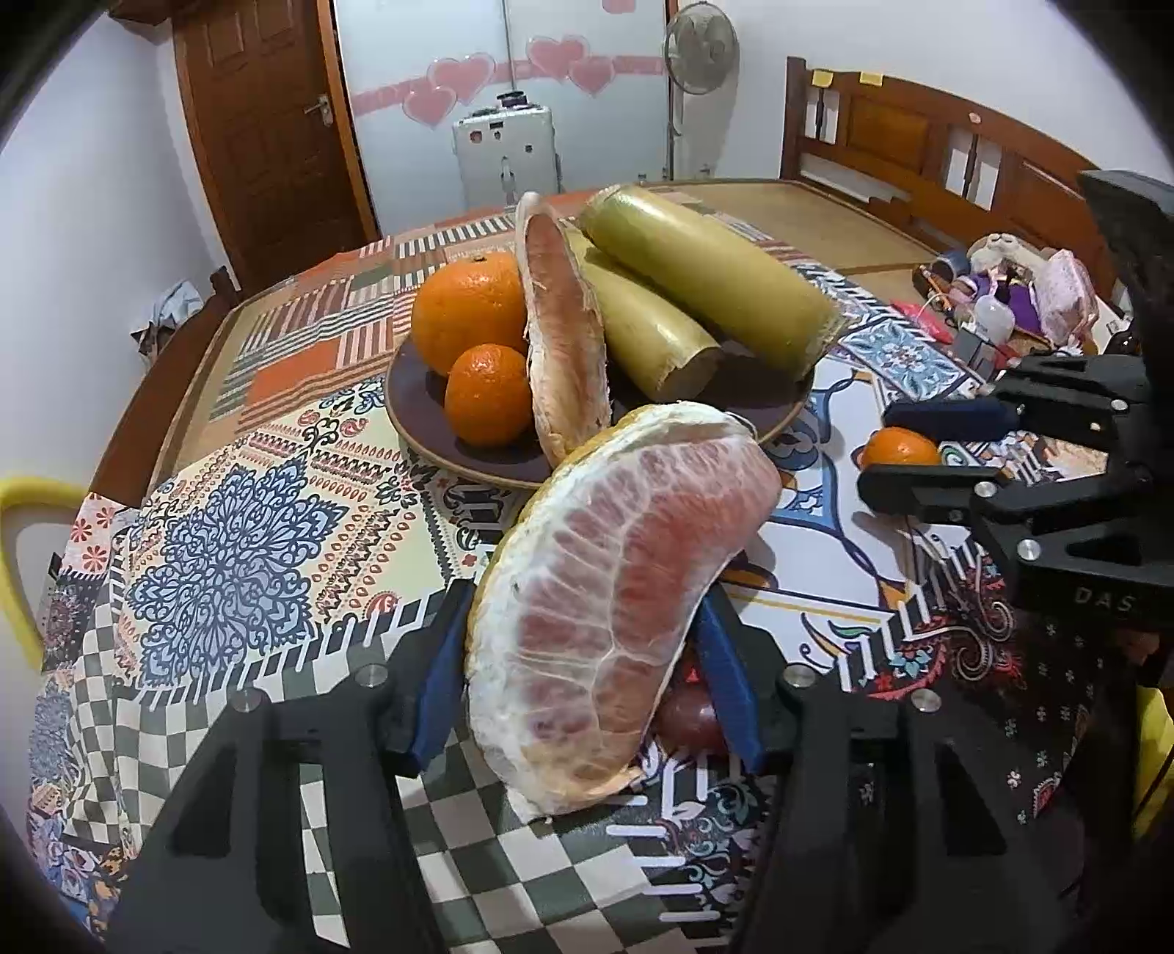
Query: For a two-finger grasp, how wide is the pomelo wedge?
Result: 5.0 cm
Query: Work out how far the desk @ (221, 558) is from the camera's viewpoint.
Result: 15.6 cm
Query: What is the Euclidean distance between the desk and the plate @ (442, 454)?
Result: 12.9 cm
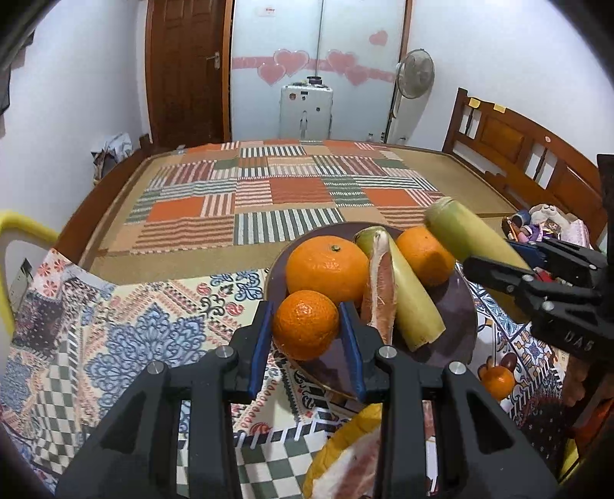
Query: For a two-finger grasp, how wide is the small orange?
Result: 3.2 cm
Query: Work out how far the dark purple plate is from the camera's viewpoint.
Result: 18.6 cm
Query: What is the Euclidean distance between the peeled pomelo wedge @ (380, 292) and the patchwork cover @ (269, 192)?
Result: 62.5 cm
